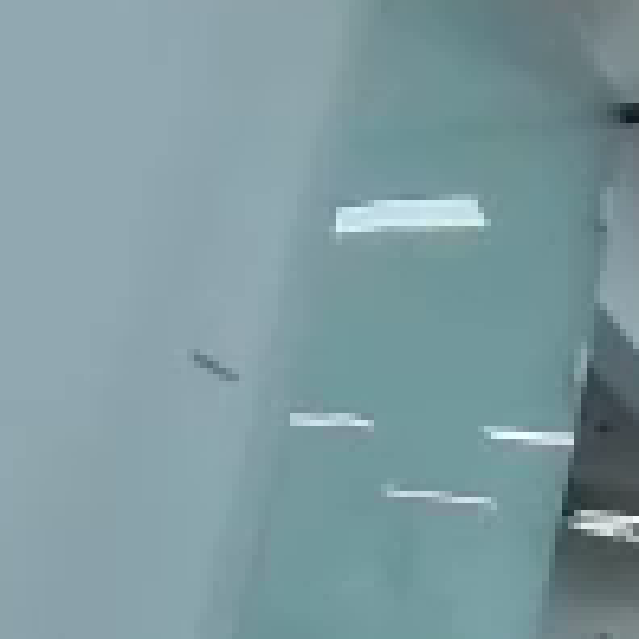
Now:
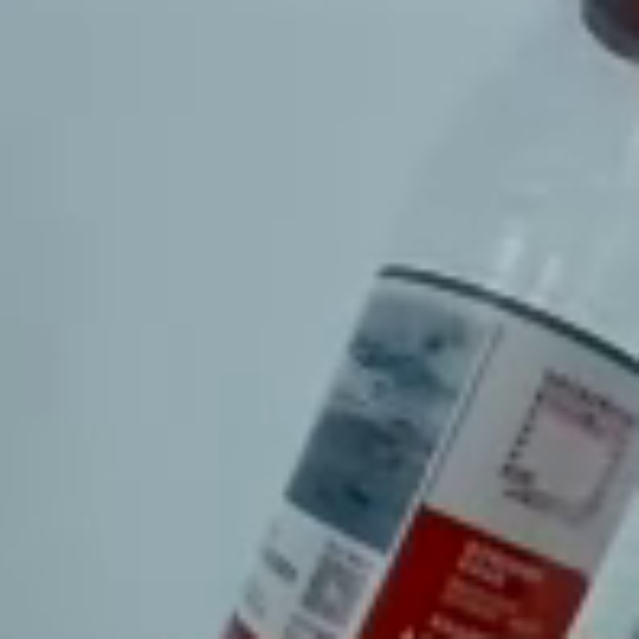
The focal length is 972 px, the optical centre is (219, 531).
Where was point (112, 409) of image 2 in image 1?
out of view
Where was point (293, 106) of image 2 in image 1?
out of view
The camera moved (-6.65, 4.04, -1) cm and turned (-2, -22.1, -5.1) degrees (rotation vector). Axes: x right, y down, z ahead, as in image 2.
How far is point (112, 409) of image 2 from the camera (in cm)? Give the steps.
Same point in image 1: out of view, so can't triangulate
Estimated depth ≈ 87.7 cm
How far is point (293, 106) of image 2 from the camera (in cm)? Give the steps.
Same point in image 1: out of view, so can't triangulate
Estimated depth ≈ 88.6 cm
